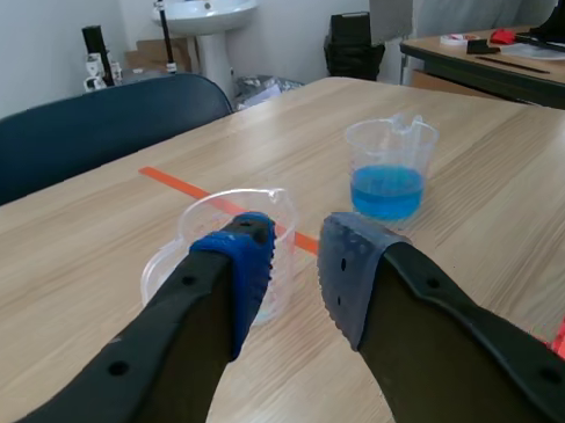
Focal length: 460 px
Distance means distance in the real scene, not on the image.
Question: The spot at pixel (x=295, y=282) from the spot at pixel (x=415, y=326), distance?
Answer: 31 centimeters

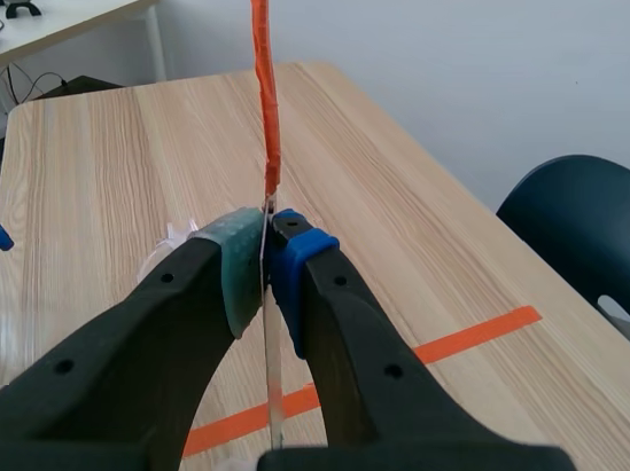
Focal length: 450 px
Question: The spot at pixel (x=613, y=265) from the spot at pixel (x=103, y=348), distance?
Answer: 61 centimeters

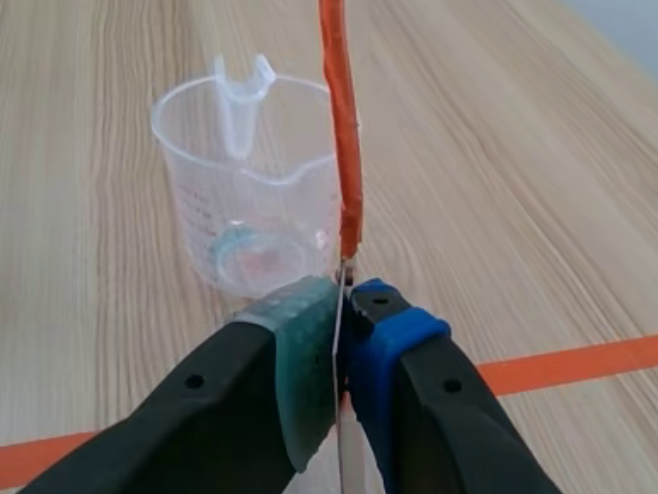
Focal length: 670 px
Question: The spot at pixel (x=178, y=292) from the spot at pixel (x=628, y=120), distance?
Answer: 39 centimeters

